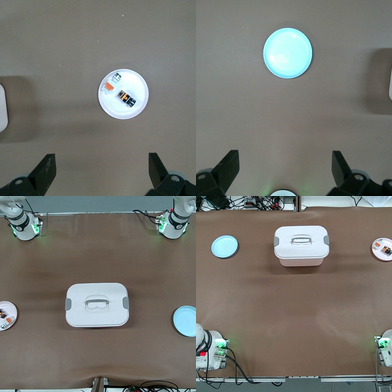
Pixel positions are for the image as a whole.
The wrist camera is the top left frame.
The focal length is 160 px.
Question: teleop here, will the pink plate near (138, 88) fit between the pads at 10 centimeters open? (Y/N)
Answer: N

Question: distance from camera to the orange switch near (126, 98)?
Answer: Looks like 56.5 centimeters.

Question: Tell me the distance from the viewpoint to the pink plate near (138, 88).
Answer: I'd estimate 59.2 centimeters.

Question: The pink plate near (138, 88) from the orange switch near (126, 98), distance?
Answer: The distance is about 6.8 centimeters.

